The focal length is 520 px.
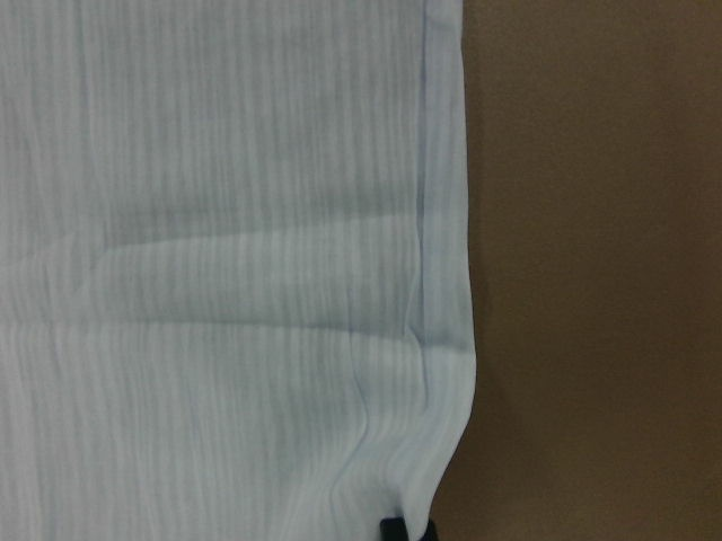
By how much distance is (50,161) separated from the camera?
0.603 ft

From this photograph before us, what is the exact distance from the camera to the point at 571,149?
177 mm

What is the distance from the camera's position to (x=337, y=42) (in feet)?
0.586

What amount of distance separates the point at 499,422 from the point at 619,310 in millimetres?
56

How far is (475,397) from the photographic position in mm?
181

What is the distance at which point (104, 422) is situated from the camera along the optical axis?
0.186m

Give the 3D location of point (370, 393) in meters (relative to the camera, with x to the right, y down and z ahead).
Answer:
(0.003, 0.044, 0.181)

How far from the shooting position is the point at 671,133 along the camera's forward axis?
176mm

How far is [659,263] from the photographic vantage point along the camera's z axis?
0.177 metres

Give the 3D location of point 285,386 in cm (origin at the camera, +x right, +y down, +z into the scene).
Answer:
(-2.7, 4.1, 18.4)

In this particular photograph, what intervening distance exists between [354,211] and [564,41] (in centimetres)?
9.1

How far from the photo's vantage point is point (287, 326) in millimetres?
183

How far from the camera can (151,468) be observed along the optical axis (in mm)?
186

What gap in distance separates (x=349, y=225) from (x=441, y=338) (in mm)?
50

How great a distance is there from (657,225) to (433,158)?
0.079m

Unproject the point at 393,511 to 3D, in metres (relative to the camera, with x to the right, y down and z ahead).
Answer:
(0.010, 0.078, 0.167)

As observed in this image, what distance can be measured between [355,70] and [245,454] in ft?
0.459

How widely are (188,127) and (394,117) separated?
0.071 meters
